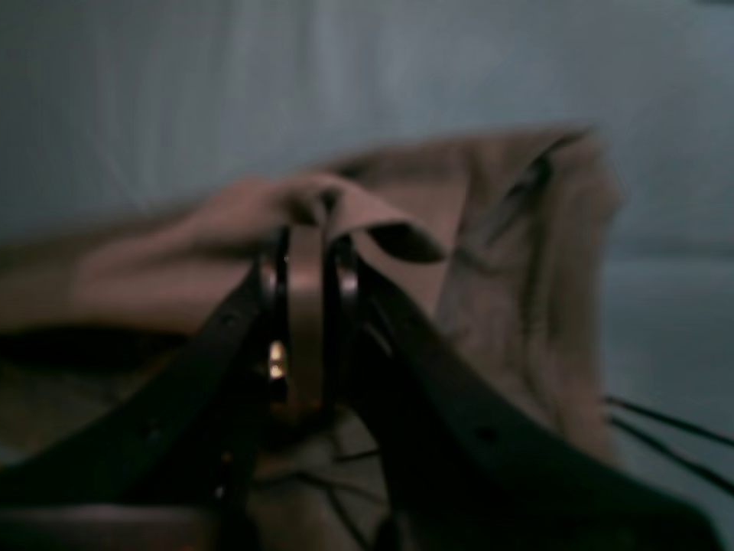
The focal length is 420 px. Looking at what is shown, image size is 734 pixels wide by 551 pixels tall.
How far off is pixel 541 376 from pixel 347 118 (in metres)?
0.168

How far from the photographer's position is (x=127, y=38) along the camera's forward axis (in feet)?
1.030

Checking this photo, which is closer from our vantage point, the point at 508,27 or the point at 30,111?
the point at 508,27

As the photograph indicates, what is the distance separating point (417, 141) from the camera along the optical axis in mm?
220

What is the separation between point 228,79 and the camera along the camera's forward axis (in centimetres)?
27.5

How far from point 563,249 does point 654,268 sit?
0.118ft

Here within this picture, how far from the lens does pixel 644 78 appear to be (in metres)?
0.192

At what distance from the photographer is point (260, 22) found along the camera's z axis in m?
0.270

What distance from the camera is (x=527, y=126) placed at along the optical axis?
20.6 cm

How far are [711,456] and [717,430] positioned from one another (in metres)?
0.010

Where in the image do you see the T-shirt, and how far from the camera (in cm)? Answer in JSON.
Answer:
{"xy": [441, 214], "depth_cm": 20.3}

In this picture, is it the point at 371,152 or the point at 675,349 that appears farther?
the point at 371,152

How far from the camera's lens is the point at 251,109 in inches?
10.48

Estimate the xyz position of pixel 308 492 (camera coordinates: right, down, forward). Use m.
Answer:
(-0.031, 0.112, 0.213)

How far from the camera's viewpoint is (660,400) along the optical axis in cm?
18.0

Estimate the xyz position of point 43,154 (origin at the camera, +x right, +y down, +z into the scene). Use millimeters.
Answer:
(-284, -107, 337)

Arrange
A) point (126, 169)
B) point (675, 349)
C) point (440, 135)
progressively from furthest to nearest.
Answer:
point (126, 169) → point (440, 135) → point (675, 349)

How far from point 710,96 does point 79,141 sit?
1.322 feet
